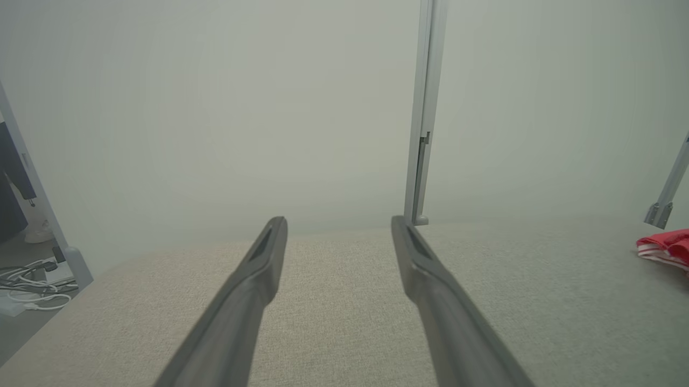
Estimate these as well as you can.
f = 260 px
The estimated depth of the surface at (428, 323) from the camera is 0.073 m.
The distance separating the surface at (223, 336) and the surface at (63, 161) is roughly 0.870 m.
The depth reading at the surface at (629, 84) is 0.759 m.
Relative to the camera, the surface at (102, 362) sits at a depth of 0.251 m.
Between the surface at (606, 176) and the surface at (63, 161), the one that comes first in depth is the surface at (63, 161).
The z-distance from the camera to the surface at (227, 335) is 0.062 m.
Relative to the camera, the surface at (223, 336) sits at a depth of 0.062 m.
